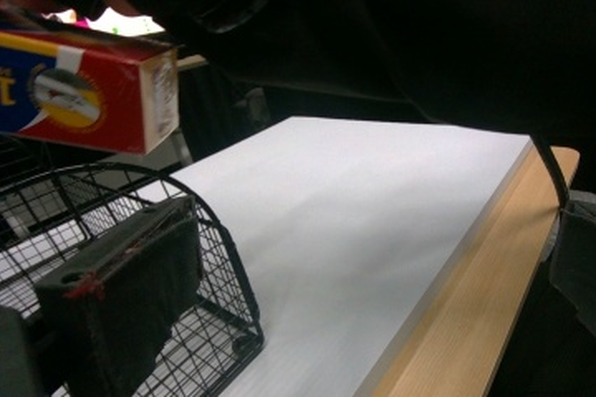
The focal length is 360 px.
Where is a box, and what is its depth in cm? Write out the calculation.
Location: (85, 81)
Opposite edges: (72, 145), (91, 32)
Apparent size = sqrt((91 - 72)**2 + (145 - 32)**2) = 115 px
Real size ~ 5.9 cm
Depth = focal length * real size / apparent size = 360 * 5.9 / 115 = 18.5 cm
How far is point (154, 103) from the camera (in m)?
0.185
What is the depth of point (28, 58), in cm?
16.7
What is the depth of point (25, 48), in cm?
16.5
